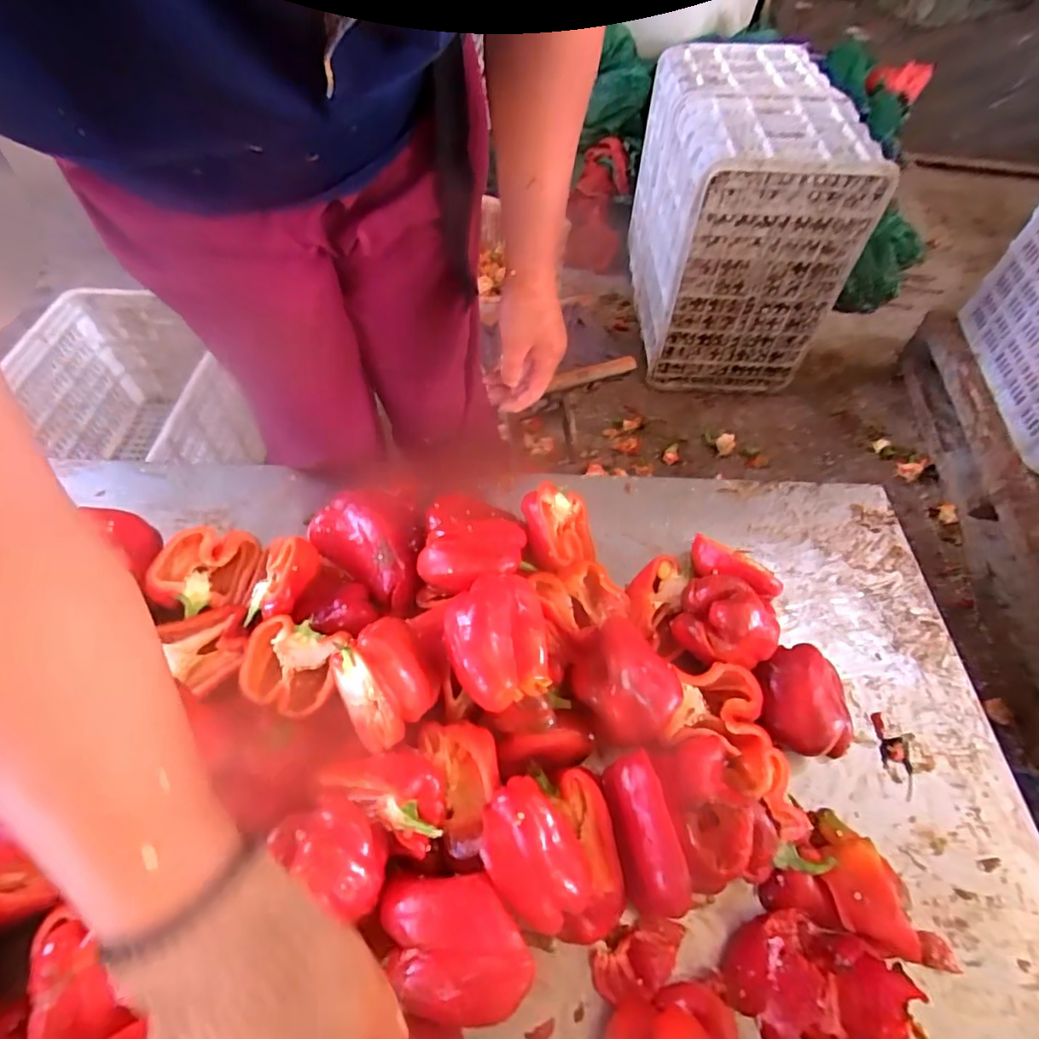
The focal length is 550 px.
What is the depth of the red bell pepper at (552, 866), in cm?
42.0
